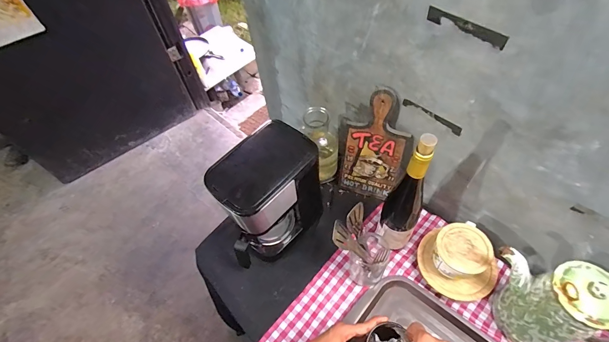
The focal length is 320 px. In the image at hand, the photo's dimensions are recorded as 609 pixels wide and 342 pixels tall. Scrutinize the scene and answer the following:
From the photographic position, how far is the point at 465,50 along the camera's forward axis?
47.8cm

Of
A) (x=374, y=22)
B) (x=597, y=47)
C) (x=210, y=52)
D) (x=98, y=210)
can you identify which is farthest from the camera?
(x=210, y=52)

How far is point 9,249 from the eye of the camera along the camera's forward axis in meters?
1.389

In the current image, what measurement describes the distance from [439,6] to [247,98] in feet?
6.739

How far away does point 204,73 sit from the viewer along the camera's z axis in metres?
2.292

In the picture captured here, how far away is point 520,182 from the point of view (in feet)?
1.824

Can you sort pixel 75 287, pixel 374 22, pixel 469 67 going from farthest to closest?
1. pixel 75 287
2. pixel 374 22
3. pixel 469 67

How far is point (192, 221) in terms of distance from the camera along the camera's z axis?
62.87 inches

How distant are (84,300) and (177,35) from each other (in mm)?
1302

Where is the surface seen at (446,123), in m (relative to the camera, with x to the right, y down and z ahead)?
(0.264, -0.088, 0.593)

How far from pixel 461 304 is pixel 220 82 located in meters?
2.200

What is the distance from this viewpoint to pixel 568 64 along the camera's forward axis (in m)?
0.396

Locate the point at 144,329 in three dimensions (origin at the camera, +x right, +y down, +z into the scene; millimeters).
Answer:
(-647, 644, 1293)

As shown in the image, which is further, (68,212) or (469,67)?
(68,212)

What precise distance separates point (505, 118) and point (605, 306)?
0.299 m

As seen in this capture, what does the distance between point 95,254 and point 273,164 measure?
51.54 inches

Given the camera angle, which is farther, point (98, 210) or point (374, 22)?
point (98, 210)

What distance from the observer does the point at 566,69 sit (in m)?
0.401

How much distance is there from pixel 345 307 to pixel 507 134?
1.479 feet

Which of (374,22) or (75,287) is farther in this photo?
(75,287)

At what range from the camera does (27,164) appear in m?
1.667

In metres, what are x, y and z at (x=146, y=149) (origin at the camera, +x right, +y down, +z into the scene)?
(-0.918, -0.126, 1.855)

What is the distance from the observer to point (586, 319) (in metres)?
0.459
